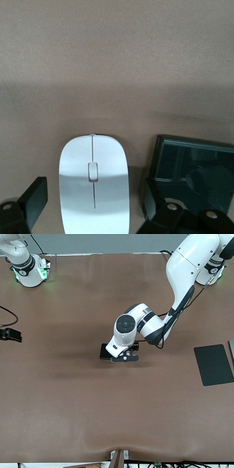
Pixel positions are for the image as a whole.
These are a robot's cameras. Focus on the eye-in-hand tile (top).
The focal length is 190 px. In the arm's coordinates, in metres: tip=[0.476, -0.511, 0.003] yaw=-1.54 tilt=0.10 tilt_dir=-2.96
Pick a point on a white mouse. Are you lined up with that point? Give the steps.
White mouse: pixel (92, 183)
Going straight down, the gripper lands at: (95, 190)
Gap right in the picture: about -0.001 m
Gap up in the picture: about 0.017 m
Picture right, in the arm's axes = (cos(yaw), sin(yaw)) = (cos(-1.54), sin(-1.54)) = (0.031, -1.000)
Picture up, in the arm's axes = (-sin(yaw), cos(yaw)) = (1.000, 0.031)
Move = gap right * picture right + gap up * picture up = -0.001 * (0.031, -1.000) + 0.017 * (1.000, 0.031) = (0.017, 0.002) m
Goal = tip + move = (0.476, -0.511) + (0.017, 0.002) = (0.493, -0.509) m
Distance to move = sqrt(0.017^2 + 0.002^2) = 0.017 m
Lined up (within 0.02 m)? 0.017 < 0.02, so yes
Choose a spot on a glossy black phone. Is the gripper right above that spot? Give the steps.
Glossy black phone: pixel (199, 171)
Going straight down, the gripper lands at: (95, 190)
Gap right in the picture: about 0.089 m
Gap up in the picture: about 0.017 m
Picture right, in the arm's axes = (cos(yaw), sin(yaw)) = (cos(-1.54), sin(-1.54)) = (0.031, -1.000)
Picture up, in the arm's axes = (-sin(yaw), cos(yaw)) = (1.000, 0.031)
Move = gap right * picture right + gap up * picture up = 0.089 * (0.031, -1.000) + 0.017 * (1.000, 0.031) = (0.020, -0.088) m
Goal = tip + move = (0.476, -0.511) + (0.020, -0.088) = (0.496, -0.599) m
Distance to move = sqrt(0.020^2 + (-0.088)^2) = 0.090 m
Lined up (within 0.02 m)? 0.090 >= 0.02, so no
